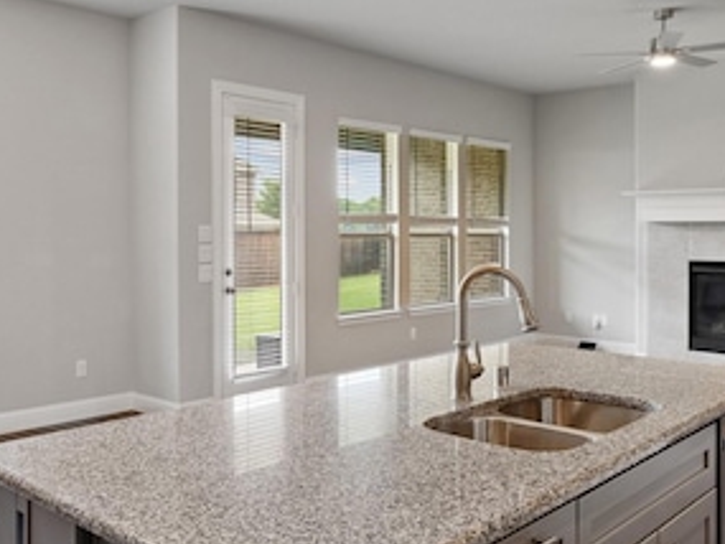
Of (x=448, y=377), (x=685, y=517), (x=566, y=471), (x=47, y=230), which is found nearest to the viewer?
(x=566, y=471)

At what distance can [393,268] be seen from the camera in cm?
721

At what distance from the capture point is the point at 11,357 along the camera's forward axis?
191 inches

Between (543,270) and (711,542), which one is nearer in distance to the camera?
(711,542)

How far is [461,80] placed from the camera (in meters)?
8.00

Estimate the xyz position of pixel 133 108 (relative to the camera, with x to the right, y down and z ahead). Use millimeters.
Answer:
(-1647, -1175, 5454)

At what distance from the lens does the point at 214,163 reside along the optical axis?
5.41 metres

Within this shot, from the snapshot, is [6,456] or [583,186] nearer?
[6,456]

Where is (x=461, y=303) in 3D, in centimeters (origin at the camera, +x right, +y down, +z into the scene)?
(27, 9, 227)

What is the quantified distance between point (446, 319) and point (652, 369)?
510 centimetres

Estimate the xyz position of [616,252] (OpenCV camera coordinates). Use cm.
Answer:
(261, -21, 861)

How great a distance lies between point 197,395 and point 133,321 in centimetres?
74

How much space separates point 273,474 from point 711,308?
6.84 m

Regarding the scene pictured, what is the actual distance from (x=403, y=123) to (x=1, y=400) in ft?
13.8

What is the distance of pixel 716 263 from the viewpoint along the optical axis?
7.46 meters

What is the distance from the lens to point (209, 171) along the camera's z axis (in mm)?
5376

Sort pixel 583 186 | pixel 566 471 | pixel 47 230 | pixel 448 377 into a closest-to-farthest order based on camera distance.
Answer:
1. pixel 566 471
2. pixel 448 377
3. pixel 47 230
4. pixel 583 186

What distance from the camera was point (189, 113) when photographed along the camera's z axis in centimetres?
521

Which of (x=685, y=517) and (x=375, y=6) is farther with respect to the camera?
(x=375, y=6)

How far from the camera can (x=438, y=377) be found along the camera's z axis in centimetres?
254

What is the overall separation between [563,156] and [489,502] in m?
8.00

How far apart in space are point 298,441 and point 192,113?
12.7ft

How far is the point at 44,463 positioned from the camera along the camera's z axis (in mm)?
1546
